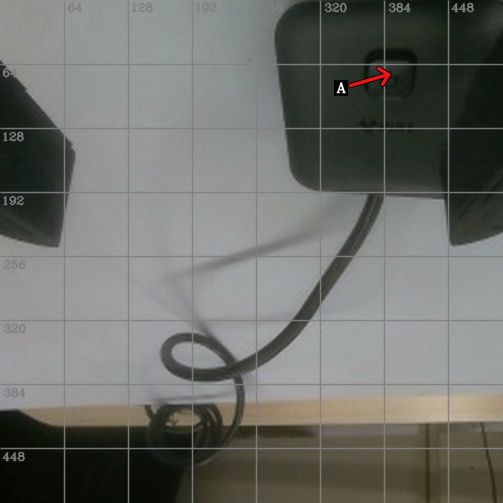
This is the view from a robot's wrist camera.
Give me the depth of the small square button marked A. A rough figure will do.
12 cm
